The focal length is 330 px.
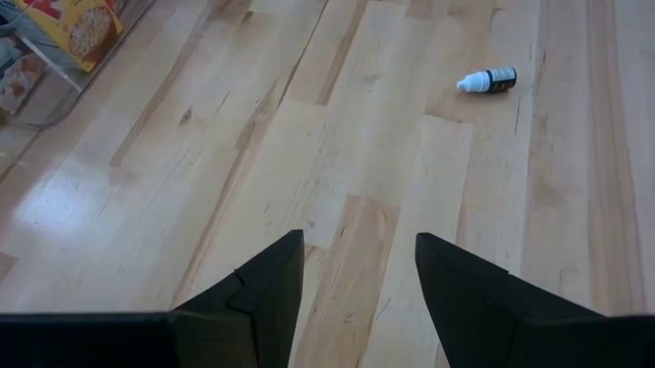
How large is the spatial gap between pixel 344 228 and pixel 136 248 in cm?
16.6

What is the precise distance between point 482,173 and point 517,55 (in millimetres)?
137

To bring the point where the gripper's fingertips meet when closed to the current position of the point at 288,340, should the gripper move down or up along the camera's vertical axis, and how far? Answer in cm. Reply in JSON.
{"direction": "down", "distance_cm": 2.2}

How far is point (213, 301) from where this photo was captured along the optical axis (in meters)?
0.062

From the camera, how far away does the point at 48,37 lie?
0.306 metres

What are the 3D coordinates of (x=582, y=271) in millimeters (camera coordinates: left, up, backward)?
(-174, -58, -226)

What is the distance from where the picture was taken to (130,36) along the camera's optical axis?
1.230 ft

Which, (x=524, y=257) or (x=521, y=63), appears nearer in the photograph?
(x=524, y=257)

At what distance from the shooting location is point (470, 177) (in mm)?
264

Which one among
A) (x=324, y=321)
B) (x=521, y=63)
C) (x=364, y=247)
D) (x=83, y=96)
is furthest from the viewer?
(x=83, y=96)

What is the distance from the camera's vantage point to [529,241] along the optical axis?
238 millimetres

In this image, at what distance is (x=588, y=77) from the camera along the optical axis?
29.6cm

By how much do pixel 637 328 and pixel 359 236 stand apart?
0.704ft

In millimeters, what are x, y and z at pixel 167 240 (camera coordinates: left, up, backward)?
(130, -43, -262)

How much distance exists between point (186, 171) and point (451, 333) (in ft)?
0.868

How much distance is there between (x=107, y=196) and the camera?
28.5cm

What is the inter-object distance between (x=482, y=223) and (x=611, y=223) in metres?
0.091

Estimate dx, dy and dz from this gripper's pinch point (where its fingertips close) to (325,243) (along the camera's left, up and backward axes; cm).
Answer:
(1.4, -2.4, -14.1)

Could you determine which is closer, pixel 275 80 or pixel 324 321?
pixel 324 321

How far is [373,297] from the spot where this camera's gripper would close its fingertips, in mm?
136

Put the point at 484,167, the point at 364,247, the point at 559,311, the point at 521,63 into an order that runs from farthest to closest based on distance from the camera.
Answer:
the point at 521,63 → the point at 484,167 → the point at 364,247 → the point at 559,311

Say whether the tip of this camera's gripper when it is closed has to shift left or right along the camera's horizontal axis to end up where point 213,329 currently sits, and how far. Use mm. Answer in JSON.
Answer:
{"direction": "left", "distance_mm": 26}

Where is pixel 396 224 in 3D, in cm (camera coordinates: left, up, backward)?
(-5.0, -2.8, -25.2)

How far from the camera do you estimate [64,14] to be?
31.1 cm

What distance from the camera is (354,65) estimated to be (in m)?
0.327

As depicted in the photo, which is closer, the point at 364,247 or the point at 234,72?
the point at 364,247

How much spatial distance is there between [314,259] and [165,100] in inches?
8.76
